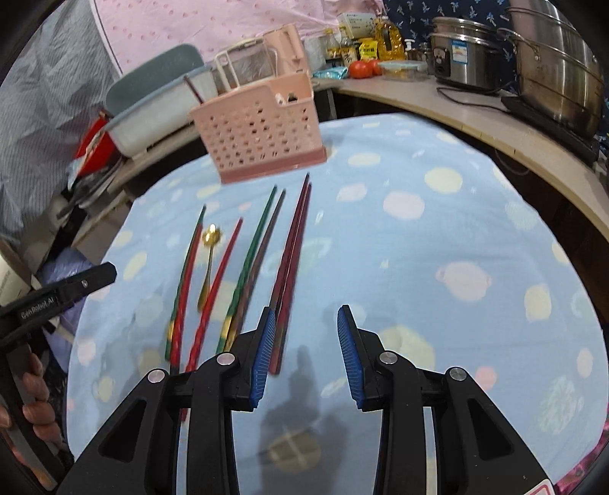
> Taking depth into account, what's the distance between the surface at x=474, y=181 and the surface at x=228, y=187?
0.372 meters
> Please determine how far apart the surface at x=429, y=222 and the surface at x=481, y=314 are.
0.109 meters
> How far is the surface at x=326, y=349 away from the surface at x=448, y=329?
0.094 meters
> Depth estimate for the surface at x=481, y=314, please.
0.146 meters
> How far is the surface at x=448, y=329 from where the picture was taken?
0.148 meters
> Of the two, the surface at x=228, y=187 and the surface at x=429, y=222, which one is farther back?
the surface at x=228, y=187
> Check the photo: how much farther is the surface at x=474, y=181 than the surface at x=326, y=349?
0.082 meters
> How far is the surface at x=338, y=431 from where the picture was taken?
0.121 meters
